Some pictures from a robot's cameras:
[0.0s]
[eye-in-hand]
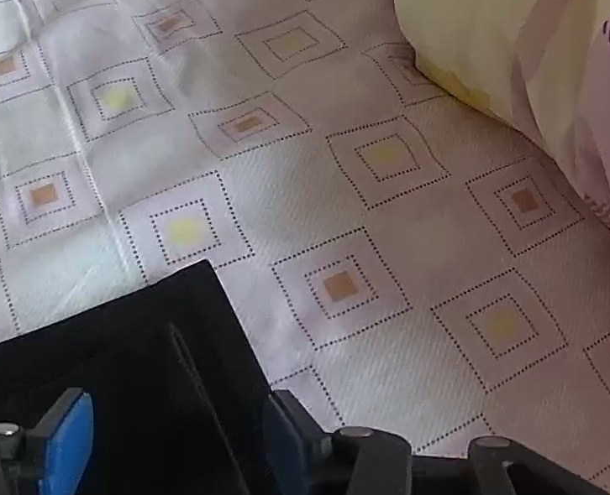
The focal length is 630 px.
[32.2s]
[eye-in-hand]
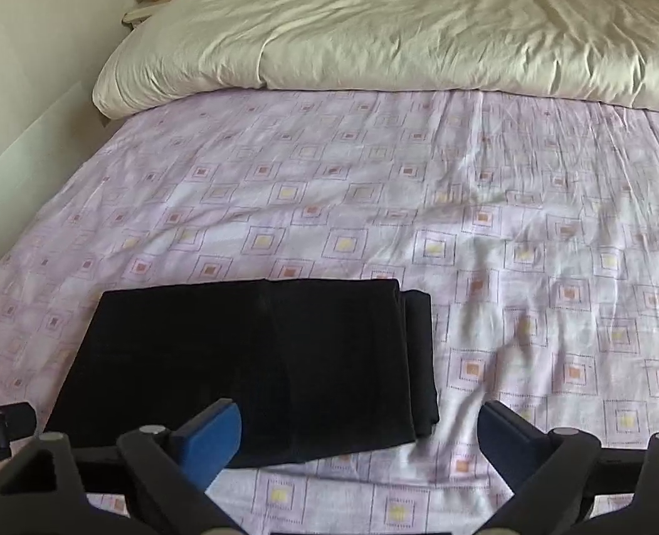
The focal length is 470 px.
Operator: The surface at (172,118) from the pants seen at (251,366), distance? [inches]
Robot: about 20.8 inches
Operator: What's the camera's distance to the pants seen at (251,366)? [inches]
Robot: about 14.4 inches
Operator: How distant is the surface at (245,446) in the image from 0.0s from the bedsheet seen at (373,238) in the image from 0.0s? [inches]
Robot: about 3.4 inches
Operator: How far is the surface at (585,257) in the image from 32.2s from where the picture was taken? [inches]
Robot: about 15.6 inches
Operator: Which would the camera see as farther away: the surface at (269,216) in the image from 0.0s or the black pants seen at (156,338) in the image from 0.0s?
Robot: the surface at (269,216) in the image from 0.0s
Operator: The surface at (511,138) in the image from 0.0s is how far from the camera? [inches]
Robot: about 9.9 inches
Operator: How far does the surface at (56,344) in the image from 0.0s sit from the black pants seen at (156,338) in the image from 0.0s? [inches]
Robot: about 1.3 inches
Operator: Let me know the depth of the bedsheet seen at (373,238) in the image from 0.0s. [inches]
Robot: about 8.7 inches
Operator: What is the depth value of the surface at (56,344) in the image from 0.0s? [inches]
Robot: about 7.4 inches
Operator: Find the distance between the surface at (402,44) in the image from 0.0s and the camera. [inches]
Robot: about 10.9 inches
